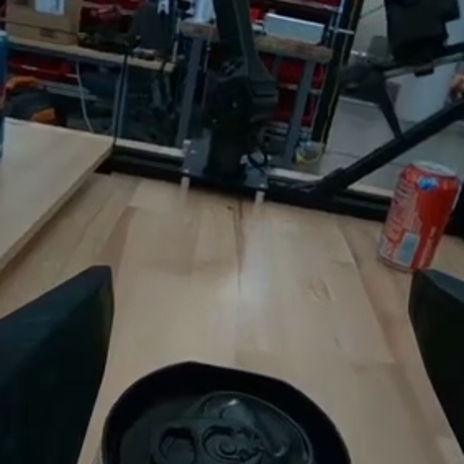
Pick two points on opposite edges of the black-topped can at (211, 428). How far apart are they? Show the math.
Physical span ~ 5.2 cm
Opposite edges: (105, 428), (335, 428)
Apparent span = 335 - 105 = 230 px
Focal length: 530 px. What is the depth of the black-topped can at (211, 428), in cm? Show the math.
Depth = focal length * physical span / apparent span = 530 * 5.2 / 230 = 12.0 cm
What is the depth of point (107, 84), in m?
3.287
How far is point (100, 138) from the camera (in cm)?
74.0
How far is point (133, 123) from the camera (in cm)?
331.9
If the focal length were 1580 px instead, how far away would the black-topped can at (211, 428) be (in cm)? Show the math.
Depth = focal length * physical span / apparent span = 1580 * 5.2 / 230 = 35.7 cm
